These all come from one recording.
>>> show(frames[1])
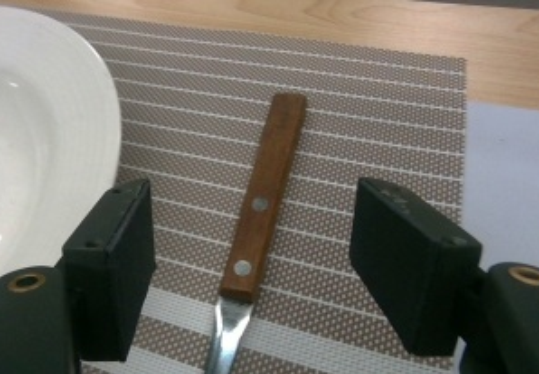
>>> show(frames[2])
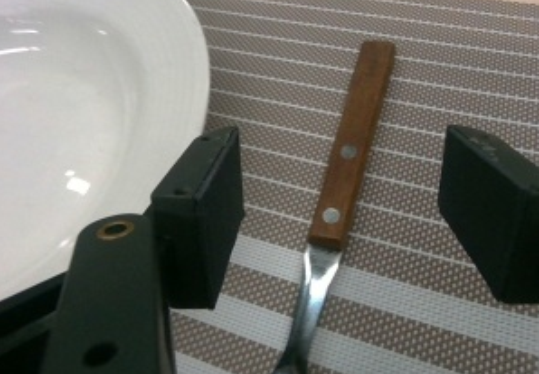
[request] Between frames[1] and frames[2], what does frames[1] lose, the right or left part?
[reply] left
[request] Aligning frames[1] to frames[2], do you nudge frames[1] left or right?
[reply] right
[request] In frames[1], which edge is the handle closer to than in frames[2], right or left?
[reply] left
